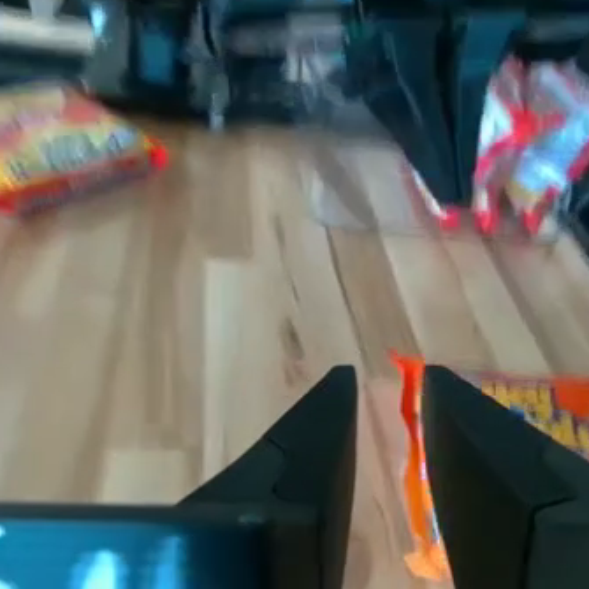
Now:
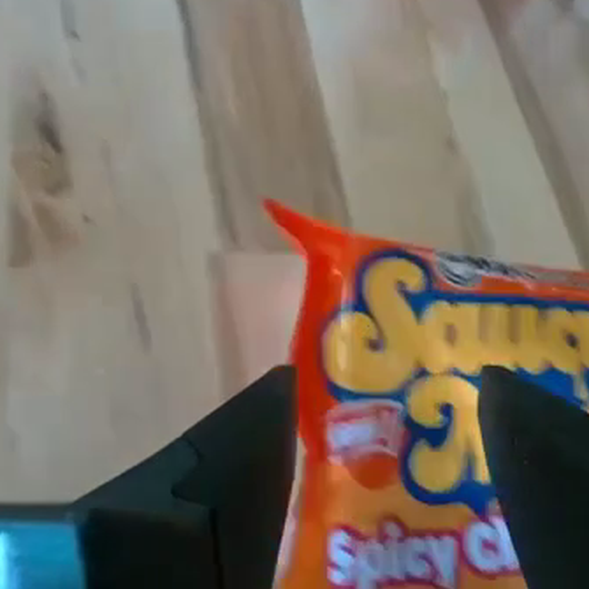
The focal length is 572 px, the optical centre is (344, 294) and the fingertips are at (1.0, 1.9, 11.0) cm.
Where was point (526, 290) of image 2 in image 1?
[501, 379]
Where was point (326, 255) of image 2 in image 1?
[411, 368]
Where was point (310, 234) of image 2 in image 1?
[404, 362]
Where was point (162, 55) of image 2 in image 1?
[334, 302]
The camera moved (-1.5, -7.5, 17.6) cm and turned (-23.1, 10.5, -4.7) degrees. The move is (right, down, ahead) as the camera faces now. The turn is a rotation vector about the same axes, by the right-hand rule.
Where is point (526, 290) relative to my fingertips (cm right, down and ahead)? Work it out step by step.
In image 1: (501, 379)
Lens distortion: small
Corrected for the turn = (501, 379) rotated by (23.1, -10.5, 4.7) degrees = (395, 153)
Parallax in y = 153 − 290 = -137 px
Pixels from centre = 153 − 294 = -141 px
Depth = (focal length × move down − pixels from centre × move ahead) ÷ parallax = (572 × (-7.5) − (-141) × 17.6) ÷ (-137) = (-4290 − (-2481.6)) ÷ (-137) = -1808.4 ÷ (-137) = 13.2 cm
Right of the camera = (x − centre x) × depth ÷ focal length = (526 − 344) × 13.2 ÷ 572 = 4.2 cm
Down from the camera = (y − centre y) × depth ÷ focal length = (290 − 294) × 13.2 ÷ 572 = -0.1 cm
Offset = (right, down, depth) − fingertips = (4.2, -0.1, 13.2) − (1.0, 1.9, 11.0) = (3.2, -2.0, 2.2) cm
Would the fingertips close on that exact spot? no
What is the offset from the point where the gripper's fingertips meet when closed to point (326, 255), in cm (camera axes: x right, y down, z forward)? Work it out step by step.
In image 1: (411, 368)
Lens distortion: small
Corrected for the turn = (411, 368) rotated by (23.1, -10.5, 4.7) degrees = (308, 134)
Parallax in y = 134 − 255 = -121 px
Pixels from centre = 134 − 294 = -160 px
Depth = (focal length × move down − pixels from centre × move ahead) ÷ parallax = (572 × (-7.5) − (-160) × 17.6) ÷ (-121) = (-4290 − (-2816)) ÷ (-121) = -1474 ÷ (-121) = 12.2 cm
Right of the camera = (x − centre x) × depth ÷ focal length = (326 − 344) × 12.2 ÷ 572 = -0.4 cm
Down from the camera = (y − centre y) × depth ÷ focal length = (255 − 294) × 12.2 ÷ 572 = -0.8 cm
Offset = (right, down, depth) − fingertips = (-0.4, -0.8, 12.2) − (1.0, 1.9, 11.0) = (-1.4, -2.7, 1.2) cm
Would the fingertips close on that exact spot? no
